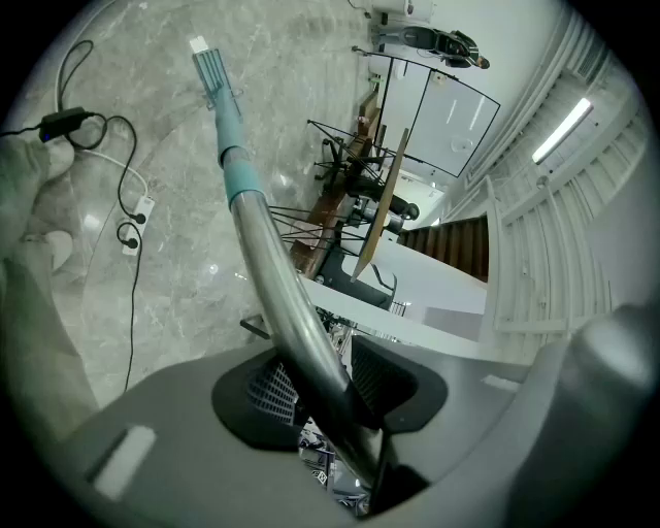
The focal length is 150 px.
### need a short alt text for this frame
Fisheye view of a metal pole with a teal end over a shiny grey floor in a workspace.

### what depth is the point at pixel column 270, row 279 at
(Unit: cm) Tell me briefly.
Somewhere near 8.7 cm.

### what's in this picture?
A sideways fisheye shot shows a silver pole with a teal slotted end reaching over a marbled grey floor, with a power strip and cables on one side and furniture, a whiteboard and a parked scooter or motorbike in the background.

